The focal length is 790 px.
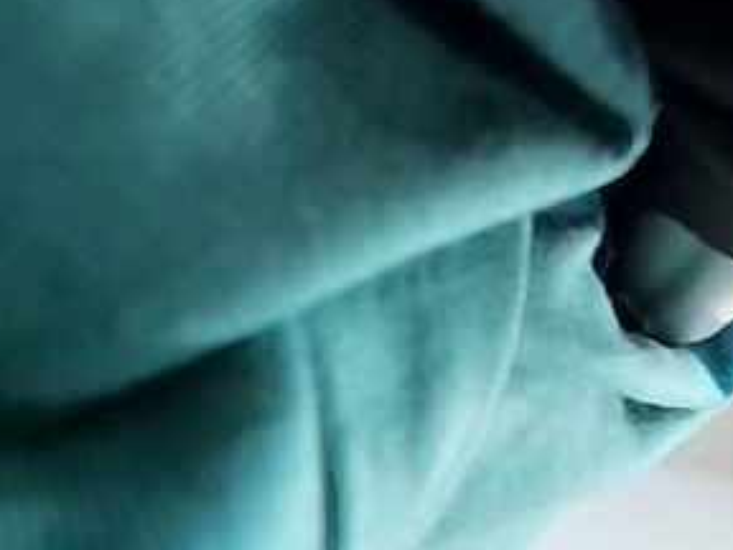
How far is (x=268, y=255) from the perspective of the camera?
63 mm

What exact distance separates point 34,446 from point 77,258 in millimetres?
15

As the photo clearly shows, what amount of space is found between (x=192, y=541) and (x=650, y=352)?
0.05m

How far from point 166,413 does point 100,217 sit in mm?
16

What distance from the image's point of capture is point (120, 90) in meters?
0.06

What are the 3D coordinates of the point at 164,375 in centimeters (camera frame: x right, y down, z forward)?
(-1.6, 0.8, 6.6)

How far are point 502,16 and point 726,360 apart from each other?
5.8 centimetres

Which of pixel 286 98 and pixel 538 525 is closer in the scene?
pixel 286 98

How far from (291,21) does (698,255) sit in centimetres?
4.8

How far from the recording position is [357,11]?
0.209ft

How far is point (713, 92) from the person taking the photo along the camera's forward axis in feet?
0.23

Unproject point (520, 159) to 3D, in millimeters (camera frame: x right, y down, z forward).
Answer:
(13, -10, 66)

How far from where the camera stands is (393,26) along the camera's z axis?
0.213ft

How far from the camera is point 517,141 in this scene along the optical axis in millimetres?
66

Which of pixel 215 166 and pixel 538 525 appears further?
pixel 538 525

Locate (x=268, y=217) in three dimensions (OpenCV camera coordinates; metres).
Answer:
(-0.007, -0.004, 0.063)

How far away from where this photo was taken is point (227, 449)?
0.06 metres

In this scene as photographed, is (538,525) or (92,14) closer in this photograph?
(92,14)

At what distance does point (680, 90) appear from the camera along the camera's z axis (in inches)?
2.85

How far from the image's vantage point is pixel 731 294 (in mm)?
84

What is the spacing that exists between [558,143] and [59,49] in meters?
0.04
